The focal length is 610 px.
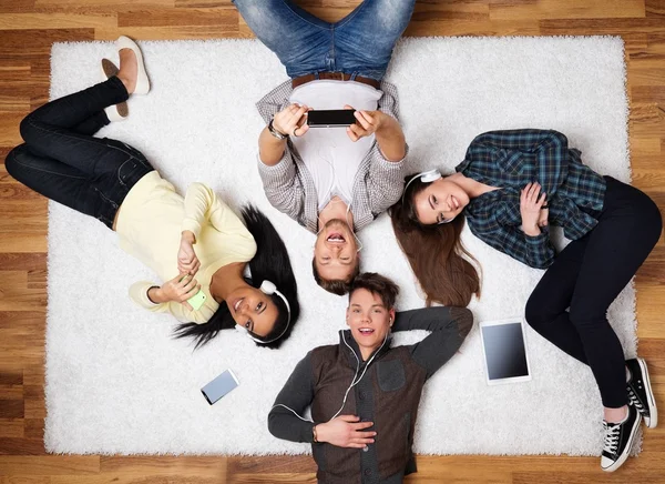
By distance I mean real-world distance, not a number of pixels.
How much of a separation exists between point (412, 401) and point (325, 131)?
110 centimetres

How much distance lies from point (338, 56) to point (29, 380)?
6.15 ft

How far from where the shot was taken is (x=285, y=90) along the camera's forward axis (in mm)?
2479

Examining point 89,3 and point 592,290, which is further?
point 89,3

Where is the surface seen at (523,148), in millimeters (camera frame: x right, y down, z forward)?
(723, -354, 2293)

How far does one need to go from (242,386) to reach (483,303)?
3.49 ft

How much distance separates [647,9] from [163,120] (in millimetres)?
2141

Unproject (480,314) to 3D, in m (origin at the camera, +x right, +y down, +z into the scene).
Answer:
(0.61, 0.30, 2.51)

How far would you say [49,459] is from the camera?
2.55 m

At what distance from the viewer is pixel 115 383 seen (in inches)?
100

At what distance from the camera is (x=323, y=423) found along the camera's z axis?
2.31m

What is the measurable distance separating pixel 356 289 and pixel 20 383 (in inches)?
59.1

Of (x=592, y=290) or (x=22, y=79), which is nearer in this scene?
(x=592, y=290)

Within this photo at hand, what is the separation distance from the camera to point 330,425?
7.49 feet

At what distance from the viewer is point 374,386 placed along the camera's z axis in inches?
91.6

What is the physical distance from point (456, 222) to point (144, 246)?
126 centimetres

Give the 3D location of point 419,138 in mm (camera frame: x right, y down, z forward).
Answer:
(370, -441, 2580)

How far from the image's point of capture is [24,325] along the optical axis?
2.60 meters

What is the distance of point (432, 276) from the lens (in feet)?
8.23

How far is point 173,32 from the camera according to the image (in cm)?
266
